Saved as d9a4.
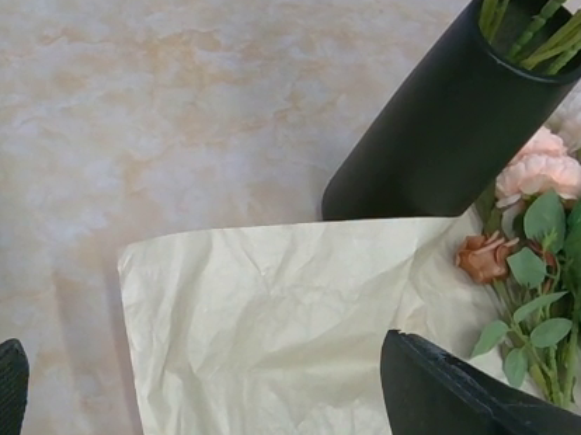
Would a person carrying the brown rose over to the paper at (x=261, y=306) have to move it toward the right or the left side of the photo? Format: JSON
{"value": "left"}

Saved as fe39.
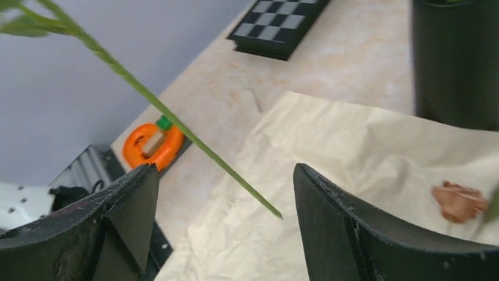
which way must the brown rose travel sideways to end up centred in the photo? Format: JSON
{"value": "left"}

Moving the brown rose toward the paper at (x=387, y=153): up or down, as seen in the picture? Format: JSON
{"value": "up"}

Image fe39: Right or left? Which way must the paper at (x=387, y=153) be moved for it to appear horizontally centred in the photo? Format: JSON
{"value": "left"}

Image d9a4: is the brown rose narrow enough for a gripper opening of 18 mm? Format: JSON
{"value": false}

